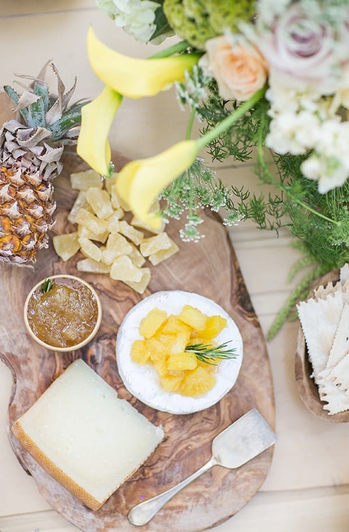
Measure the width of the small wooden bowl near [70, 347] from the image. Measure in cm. 7.5cm.
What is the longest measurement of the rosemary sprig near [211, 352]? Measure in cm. 5.0cm.
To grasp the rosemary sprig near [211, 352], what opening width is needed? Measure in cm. 1.9cm.
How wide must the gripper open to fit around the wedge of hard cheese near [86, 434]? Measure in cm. 11.6cm.
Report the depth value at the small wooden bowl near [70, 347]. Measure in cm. 80.2cm.
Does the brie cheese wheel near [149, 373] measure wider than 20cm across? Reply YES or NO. NO.
